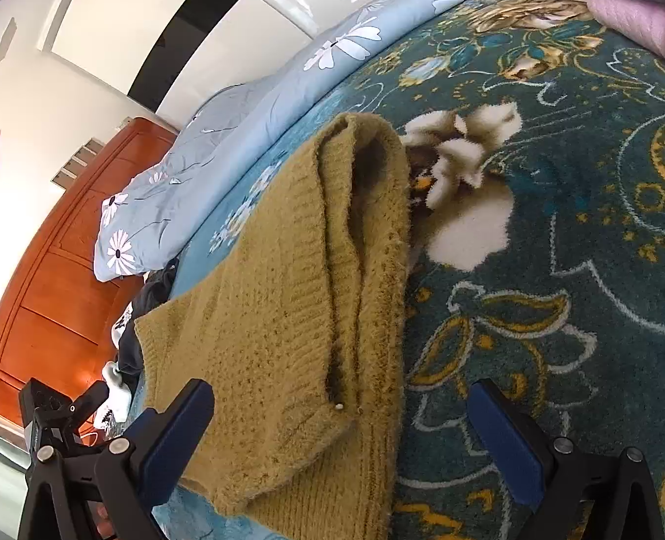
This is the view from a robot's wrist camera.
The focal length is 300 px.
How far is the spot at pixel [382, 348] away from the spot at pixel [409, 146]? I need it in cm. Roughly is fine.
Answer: 17
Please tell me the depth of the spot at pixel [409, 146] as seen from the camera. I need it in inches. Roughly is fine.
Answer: 8
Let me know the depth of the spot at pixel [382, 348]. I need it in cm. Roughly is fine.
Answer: 12
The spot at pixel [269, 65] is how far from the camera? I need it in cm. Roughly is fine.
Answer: 149
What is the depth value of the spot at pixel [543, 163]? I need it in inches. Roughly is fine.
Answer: 5
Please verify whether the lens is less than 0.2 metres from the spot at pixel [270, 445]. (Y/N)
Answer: Y
